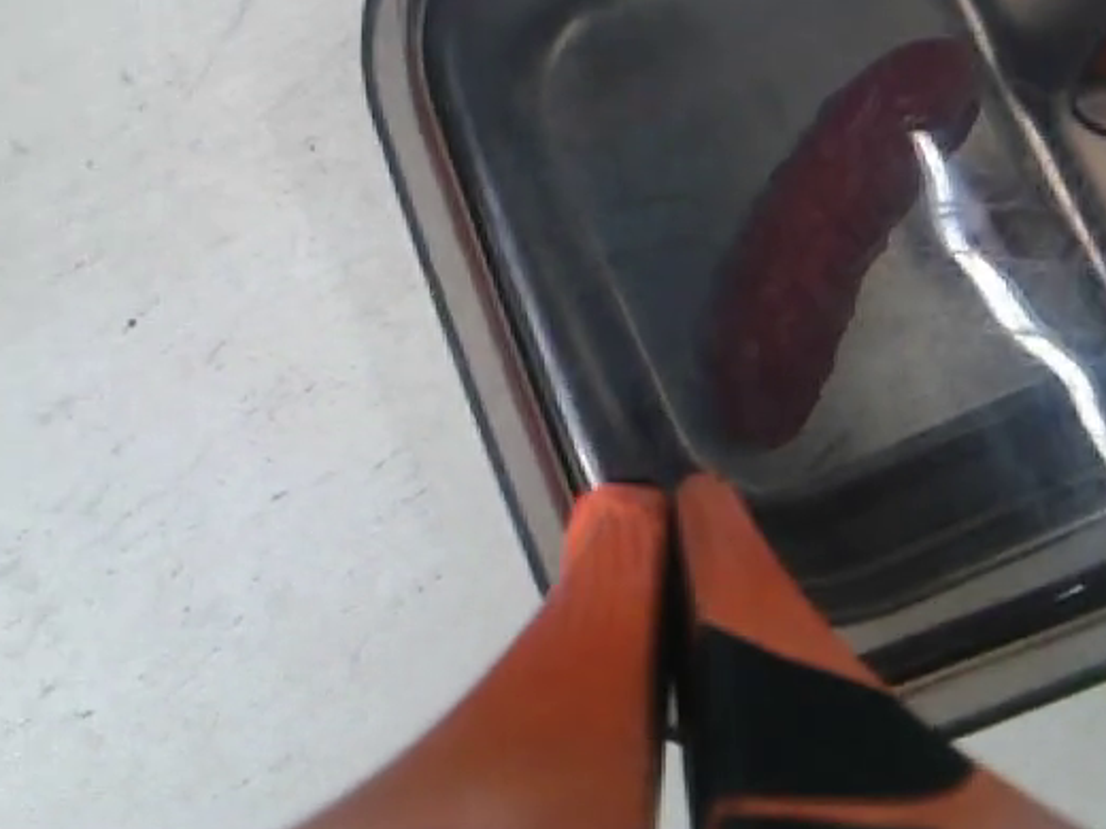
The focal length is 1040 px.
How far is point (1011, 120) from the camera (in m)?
0.230
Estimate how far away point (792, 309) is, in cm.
21.7
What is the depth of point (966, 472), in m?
0.224
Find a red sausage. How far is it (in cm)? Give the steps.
Position in the image: (824, 213)
Edges: (719, 422), (934, 38)
Size in the image = √((934 - 719)² + (422 - 38)²) = 440 px
Physical size ≈ 9.3 cm
Distance from the camera = focal length × physical size / size in the image = 1040 × 9.3 / 440 = 22.0 cm
